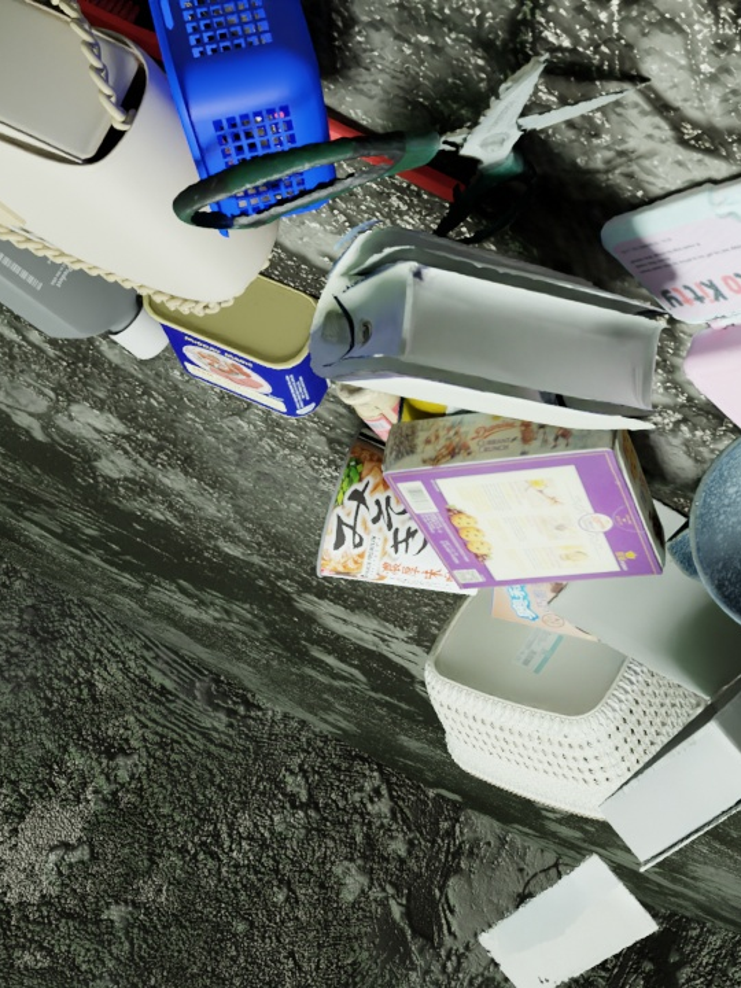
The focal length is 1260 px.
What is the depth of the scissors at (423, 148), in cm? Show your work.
Edges: (224, 229), (637, 84)
True size parallel to the image plane ≈ 18.7 cm
Apparent size = √((637 - 224)² + (229 - 84)²) = 438 px
Depth = focal length · true size / apparent size = 1260 · 18.7 / 438 = 53.8 cm
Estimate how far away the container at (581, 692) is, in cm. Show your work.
Edges: (429, 654), (646, 763)
True size parallel to the image plane ≈ 22.0 cm
Apparent size = √((646 - 429)² + (763 - 654)²) = 243 px
Depth = focal length · true size / apparent size = 1260 · 22.0 / 243 = 114.1 cm
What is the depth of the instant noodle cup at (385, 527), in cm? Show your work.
Edges: (365, 435), (365, 582)
True size parallel to the image plane ≈ 11.5 cm
Apparent size = 582 - 435 = 147 px
Depth = focal length · true size / apparent size = 1260 · 11.5 / 147 = 98.6 cm
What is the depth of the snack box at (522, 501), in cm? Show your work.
Edges: (393, 492), (642, 474)
True size parallel to the image plane ≈ 15.8 cm
Apparent size = √((642 - 393)² + (492 - 474)²) = 250 px
Depth = focal length · true size / apparent size = 1260 · 15.8 / 250 = 79.6 cm
